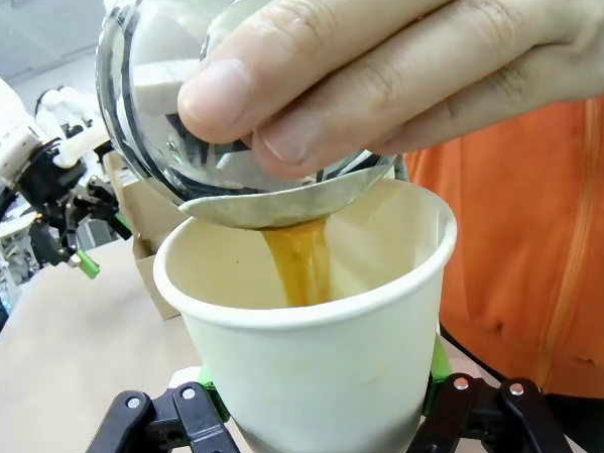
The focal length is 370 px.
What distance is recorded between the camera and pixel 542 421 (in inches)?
2.78

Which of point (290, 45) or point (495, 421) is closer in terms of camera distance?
point (290, 45)

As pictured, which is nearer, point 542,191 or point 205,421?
point 205,421

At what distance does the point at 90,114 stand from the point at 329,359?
256.5cm

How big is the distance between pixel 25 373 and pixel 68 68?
6.32 metres

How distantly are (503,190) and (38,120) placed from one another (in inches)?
87.56

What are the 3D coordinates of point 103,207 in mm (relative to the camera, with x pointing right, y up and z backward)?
(-276, 29, -459)

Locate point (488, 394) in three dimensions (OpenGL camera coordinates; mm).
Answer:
(56, -50, -92)

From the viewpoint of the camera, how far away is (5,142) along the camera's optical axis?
32.8 cm

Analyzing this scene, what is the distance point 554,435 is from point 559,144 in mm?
198

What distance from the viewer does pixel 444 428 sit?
79mm

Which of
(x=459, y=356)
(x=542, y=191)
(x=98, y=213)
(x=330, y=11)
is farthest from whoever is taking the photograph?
(x=98, y=213)

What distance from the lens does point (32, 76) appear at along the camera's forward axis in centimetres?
454.4

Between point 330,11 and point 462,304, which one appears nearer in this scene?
point 330,11

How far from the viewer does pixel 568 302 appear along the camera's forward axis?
0.676 feet

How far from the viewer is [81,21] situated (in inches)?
134.07

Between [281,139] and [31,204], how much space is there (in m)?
0.45

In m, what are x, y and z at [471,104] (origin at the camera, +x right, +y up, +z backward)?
(0.042, 0.031, -0.081)

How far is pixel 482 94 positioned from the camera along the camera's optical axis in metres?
0.08

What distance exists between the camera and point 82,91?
5.02 m

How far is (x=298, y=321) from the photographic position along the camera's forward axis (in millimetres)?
66

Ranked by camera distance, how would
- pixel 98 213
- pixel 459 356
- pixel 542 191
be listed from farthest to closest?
pixel 98 213 > pixel 459 356 > pixel 542 191

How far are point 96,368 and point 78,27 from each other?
495.3 centimetres
